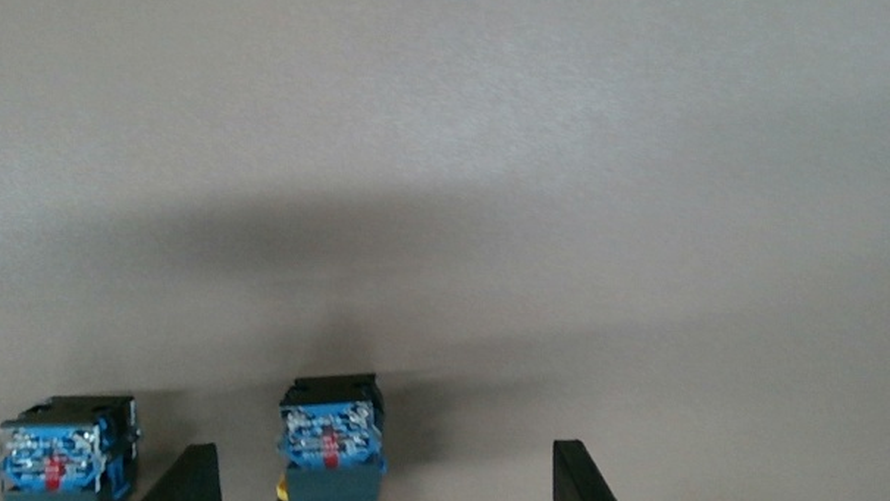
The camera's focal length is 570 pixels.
left or right for the button near [332, 448]
A: left
B: right
-> A: left
How far does the hand have to reach forward to get level with the button near [332, 448]?
A: 3.6 centimeters
B: 5.4 centimeters
-> A: 3.6 centimeters
